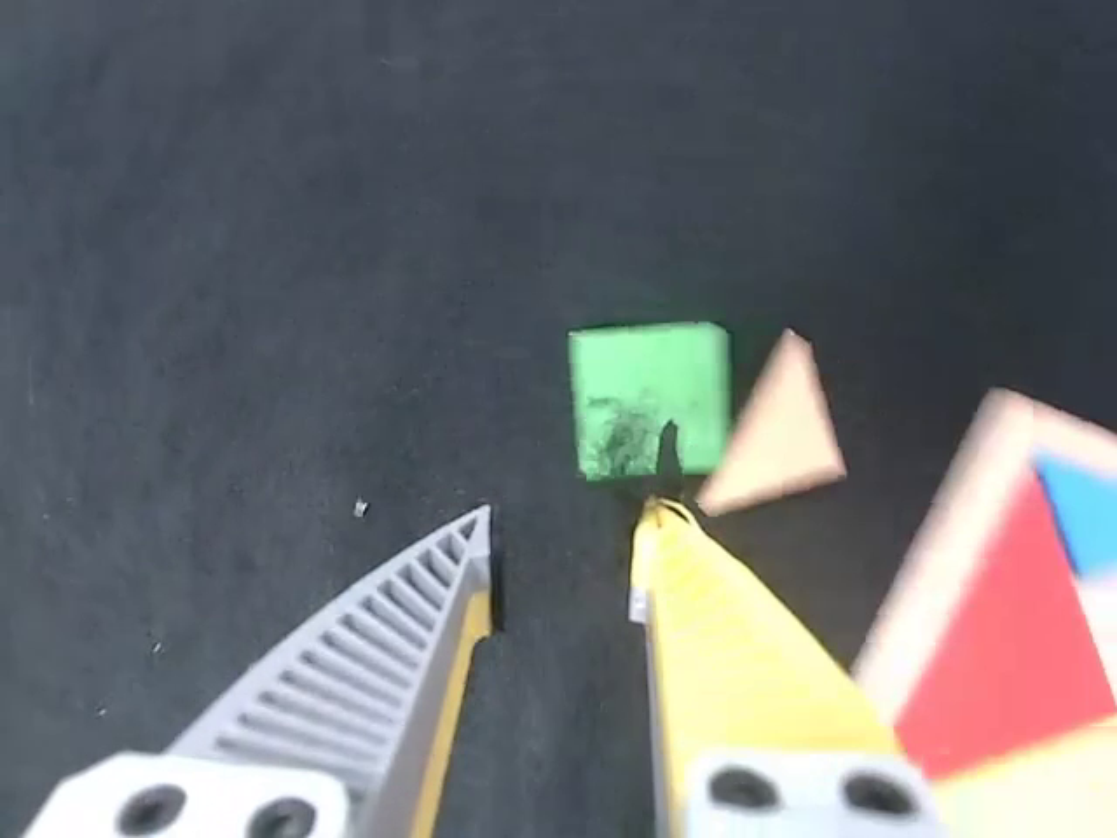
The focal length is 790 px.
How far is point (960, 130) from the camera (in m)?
0.186
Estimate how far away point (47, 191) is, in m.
0.201
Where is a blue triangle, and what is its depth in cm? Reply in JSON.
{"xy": [1084, 498], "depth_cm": 18.9}
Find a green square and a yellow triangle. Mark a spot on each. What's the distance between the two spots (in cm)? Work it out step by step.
Green square: pixel (641, 379), depth ≈ 18.7 cm
Yellow triangle: pixel (786, 453), depth ≈ 18.8 cm
Difference in the image plane ≈ 3.8 cm
Depth difference = 18.8 - 18.7 = 0.1 cm
Total distance = √(difference in the image plane² + depth difference²) = √(3.8² + 0.1²) = 3.8 cm
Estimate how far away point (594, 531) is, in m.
0.199
